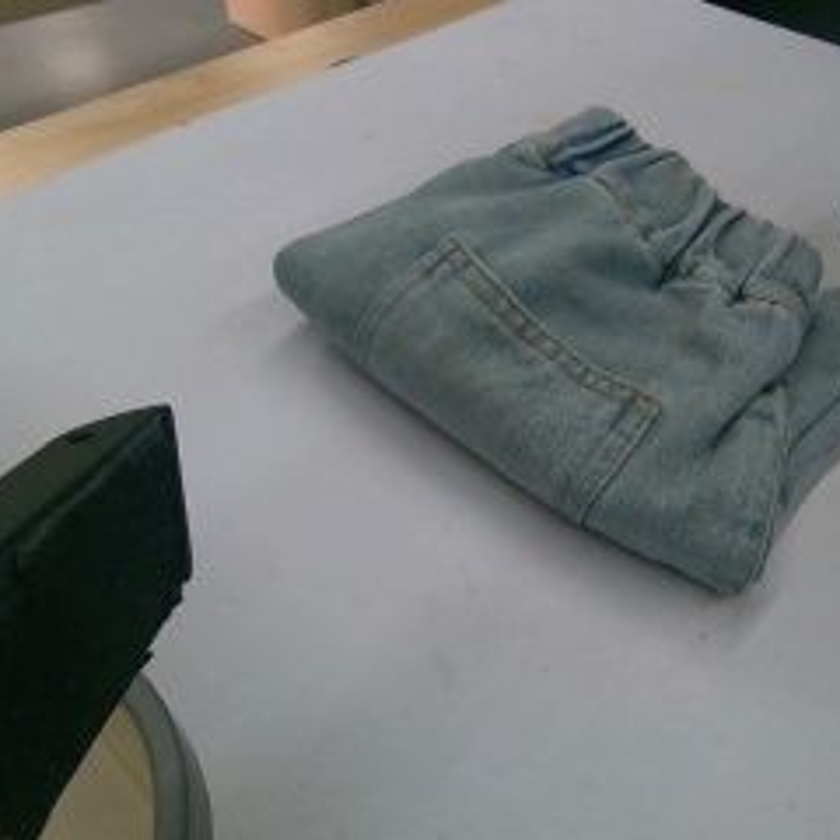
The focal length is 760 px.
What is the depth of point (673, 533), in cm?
22.0
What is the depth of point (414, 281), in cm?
25.8
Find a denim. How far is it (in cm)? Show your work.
Location: (600, 323)
Opposite edges: (408, 197), (825, 467)
Size in the image = sqrt((825 - 408)^2 + (467 - 197)^2) = 497 px
Physical size ≈ 18.1 cm
Depth = focal length * physical size / size in the image = 760 * 18.1 / 497 = 27.7 cm
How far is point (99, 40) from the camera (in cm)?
205.0
